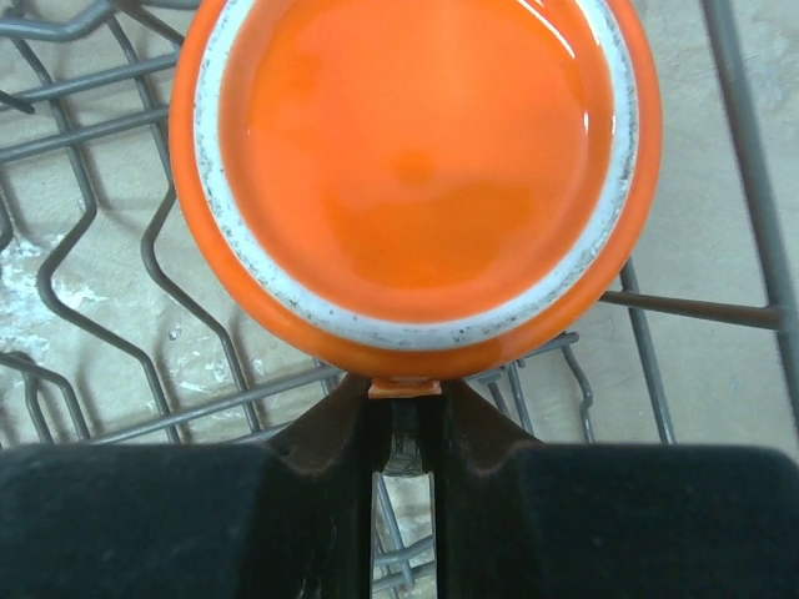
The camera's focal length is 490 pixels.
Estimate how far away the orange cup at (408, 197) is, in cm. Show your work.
Physical size ≈ 9.8 cm
Opposite edges: (180, 197), (652, 197)
Size in the image = 652 - 180 = 472 px
Distance = focal length × physical size / size in the image = 490 × 9.8 / 472 = 10.2 cm
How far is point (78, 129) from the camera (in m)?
0.17
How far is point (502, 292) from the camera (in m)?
0.10
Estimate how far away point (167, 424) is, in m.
0.18
